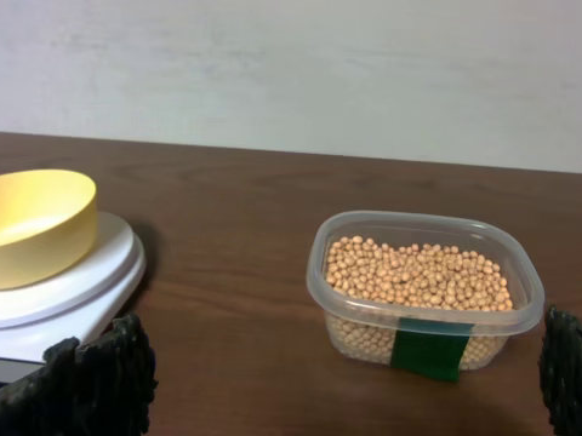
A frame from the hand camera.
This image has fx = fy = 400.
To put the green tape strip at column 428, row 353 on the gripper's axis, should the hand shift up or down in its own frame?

down

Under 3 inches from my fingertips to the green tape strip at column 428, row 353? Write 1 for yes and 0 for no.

0

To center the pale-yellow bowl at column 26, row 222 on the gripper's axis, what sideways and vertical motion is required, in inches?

10.9 inches to the left / 3.0 inches down

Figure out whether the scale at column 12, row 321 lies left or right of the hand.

left

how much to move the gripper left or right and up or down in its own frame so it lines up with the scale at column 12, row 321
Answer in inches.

9.0 inches to the left / 4.3 inches down

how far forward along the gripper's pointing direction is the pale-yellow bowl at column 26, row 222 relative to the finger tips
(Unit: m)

0.235 metres

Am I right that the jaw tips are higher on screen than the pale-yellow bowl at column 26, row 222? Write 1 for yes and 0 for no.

0

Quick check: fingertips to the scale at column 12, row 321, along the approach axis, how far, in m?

0.142 metres

